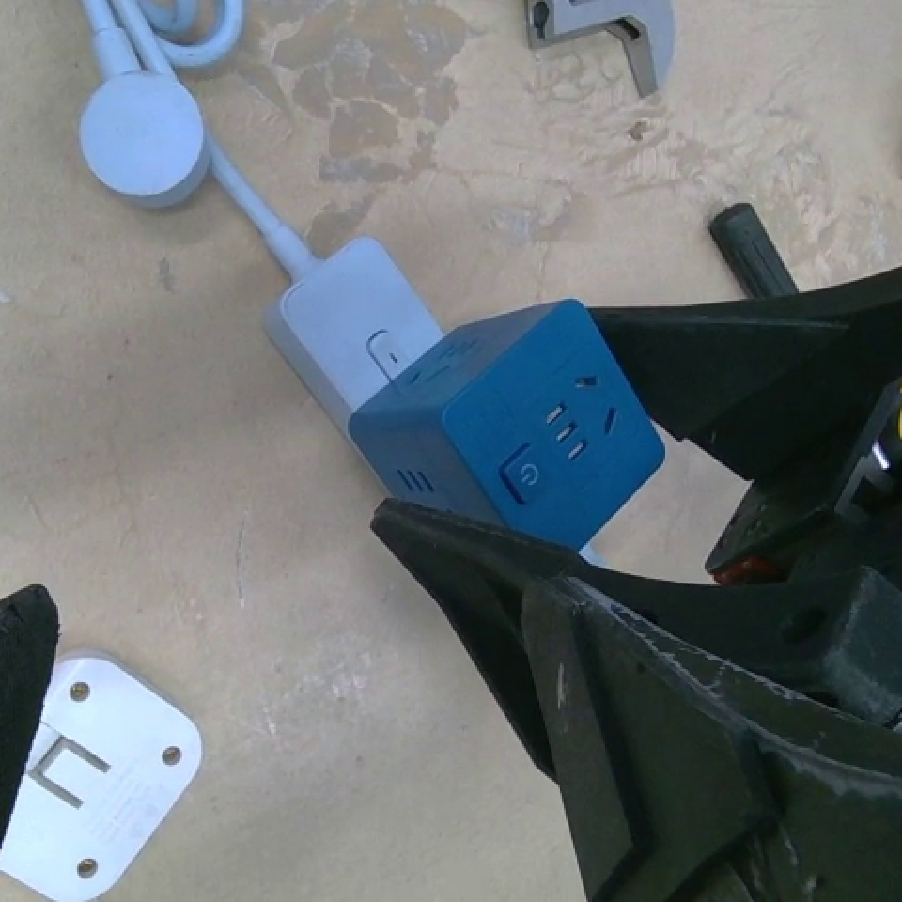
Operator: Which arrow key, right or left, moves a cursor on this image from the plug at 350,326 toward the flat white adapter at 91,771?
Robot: Left.
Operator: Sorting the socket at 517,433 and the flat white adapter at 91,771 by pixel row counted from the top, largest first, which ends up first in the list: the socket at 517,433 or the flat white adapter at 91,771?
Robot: The flat white adapter.
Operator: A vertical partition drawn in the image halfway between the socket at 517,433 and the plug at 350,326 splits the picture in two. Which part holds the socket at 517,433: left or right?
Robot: Right.
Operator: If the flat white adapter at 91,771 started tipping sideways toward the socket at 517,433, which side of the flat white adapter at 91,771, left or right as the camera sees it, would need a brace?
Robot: Right.
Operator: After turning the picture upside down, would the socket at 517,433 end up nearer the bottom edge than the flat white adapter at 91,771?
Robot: Yes.
